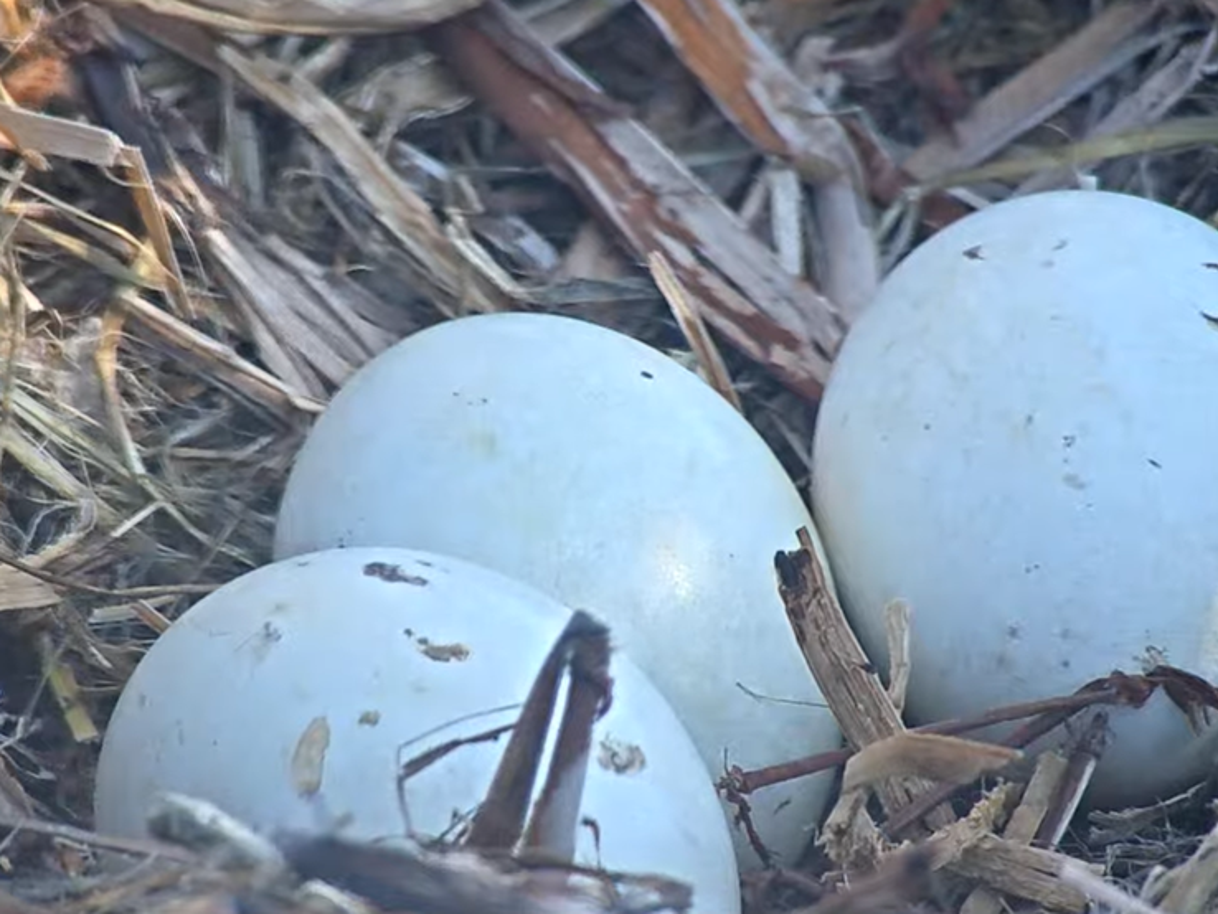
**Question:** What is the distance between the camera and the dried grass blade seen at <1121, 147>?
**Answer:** 40.1 centimetres

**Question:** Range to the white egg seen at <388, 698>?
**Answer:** 28.6 centimetres

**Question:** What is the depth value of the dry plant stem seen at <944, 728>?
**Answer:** 32.1 centimetres

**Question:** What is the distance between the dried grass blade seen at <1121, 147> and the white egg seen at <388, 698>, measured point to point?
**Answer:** 15.4 centimetres

